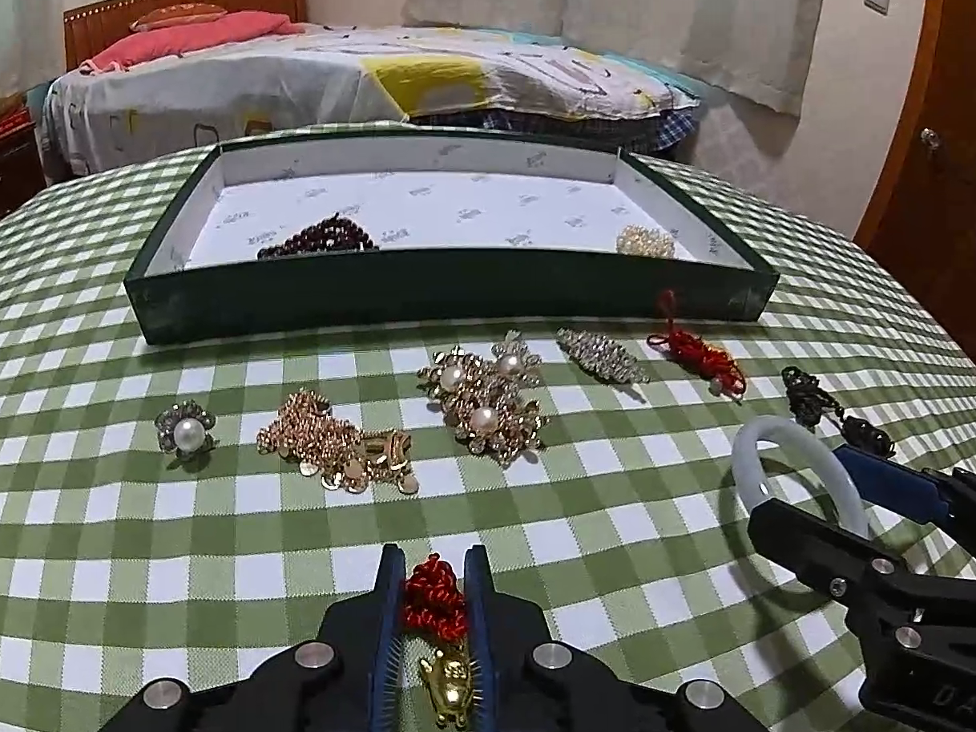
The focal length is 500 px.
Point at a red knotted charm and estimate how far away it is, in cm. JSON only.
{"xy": [433, 600], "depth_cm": 11.9}
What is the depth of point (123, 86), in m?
0.830
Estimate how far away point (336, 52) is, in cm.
56.6
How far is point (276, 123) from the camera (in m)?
0.582
